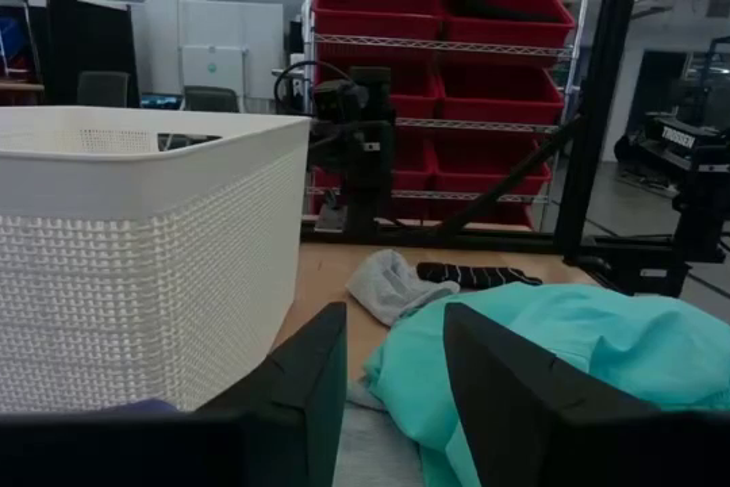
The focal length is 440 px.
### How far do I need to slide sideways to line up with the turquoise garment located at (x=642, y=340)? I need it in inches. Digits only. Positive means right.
7.4

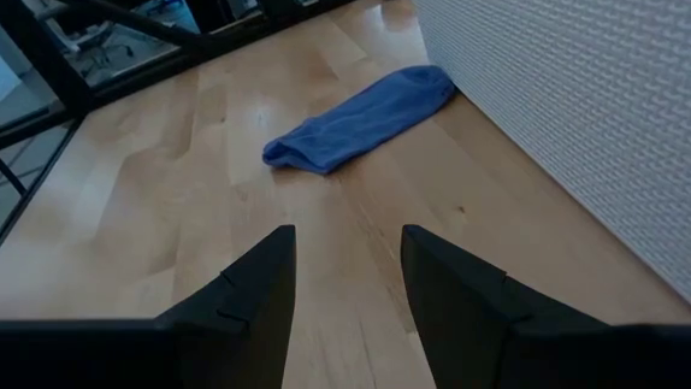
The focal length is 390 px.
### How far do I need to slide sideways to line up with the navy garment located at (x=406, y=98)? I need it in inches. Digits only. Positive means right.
2.8

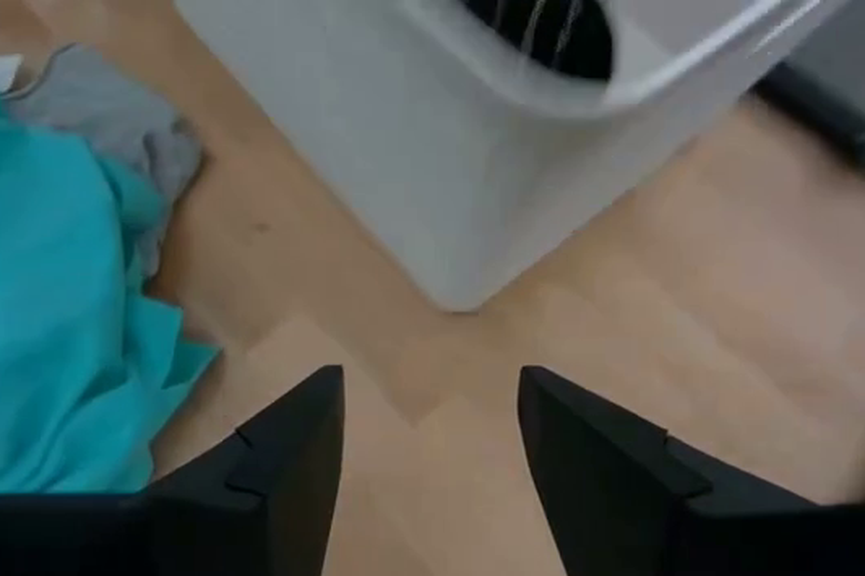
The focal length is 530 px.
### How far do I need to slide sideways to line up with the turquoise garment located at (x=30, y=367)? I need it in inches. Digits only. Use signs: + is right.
-7.1

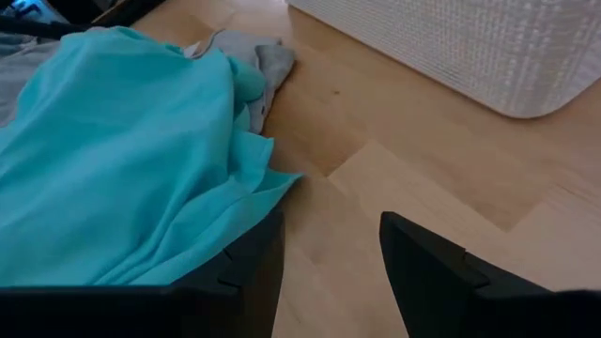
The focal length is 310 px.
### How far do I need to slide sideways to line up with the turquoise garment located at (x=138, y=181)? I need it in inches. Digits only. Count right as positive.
-4.3

